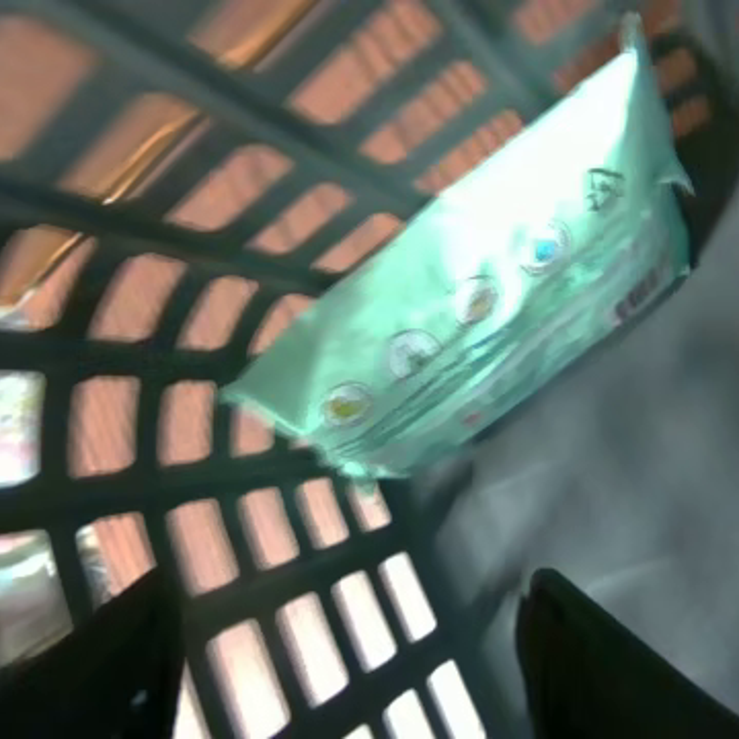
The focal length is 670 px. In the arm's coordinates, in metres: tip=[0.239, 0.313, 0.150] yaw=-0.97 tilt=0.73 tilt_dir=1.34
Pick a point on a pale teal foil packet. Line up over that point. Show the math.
Pale teal foil packet: at (542, 249)
Going straight down, the gripper lands at: (556, 502)
Error right in the picture ≈ 0.015 m, ignoring height (the point only appears left of the landing spot because of the viewpoint)
Error up in the picture ≈ 0.061 m
Picture right, in the arm's axes = (cos(yaw), sin(yaw)) = (cos(-0.97), sin(-0.97)) = (0.565, -0.825)
Picture up, in the arm's axes = (-sin(yaw), cos(yaw)) = (0.825, 0.565)
Move = error right × picture right + error up × picture up = 0.015 × (0.565, -0.825) + 0.061 × (0.825, 0.565) = (0.059, 0.022) m
New position = tip + move = (0.239, 0.313) + (0.059, 0.022) = (0.298, 0.335) m
Distance to move = √(0.059² + 0.022²) = 0.063 m
Lined up before the move (within 0.02 m)? 0.063 ≥ 0.02, so no
